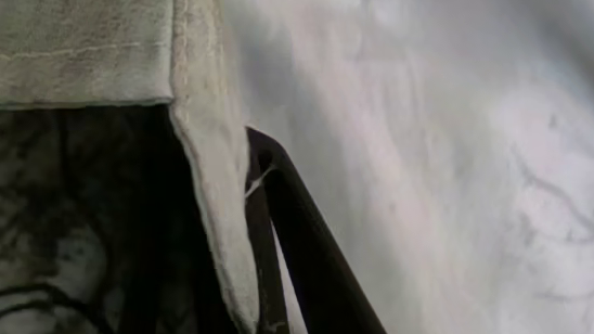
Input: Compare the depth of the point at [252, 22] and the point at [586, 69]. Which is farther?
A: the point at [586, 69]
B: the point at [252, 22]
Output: A: the point at [586, 69]
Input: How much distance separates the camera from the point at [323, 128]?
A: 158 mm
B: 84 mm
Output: A: 158 mm
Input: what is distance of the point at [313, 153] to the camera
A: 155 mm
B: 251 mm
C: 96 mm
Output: A: 155 mm
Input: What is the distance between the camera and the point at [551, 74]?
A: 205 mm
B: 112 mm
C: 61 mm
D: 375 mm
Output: A: 205 mm
